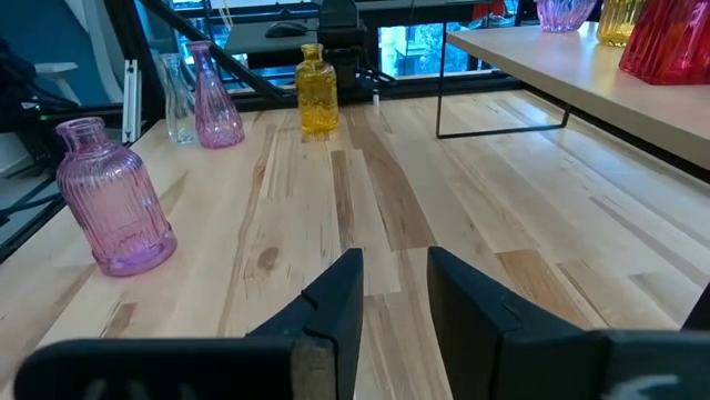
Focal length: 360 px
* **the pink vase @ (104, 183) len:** 13 cm.
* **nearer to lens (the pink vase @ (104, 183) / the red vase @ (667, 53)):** The red vase.
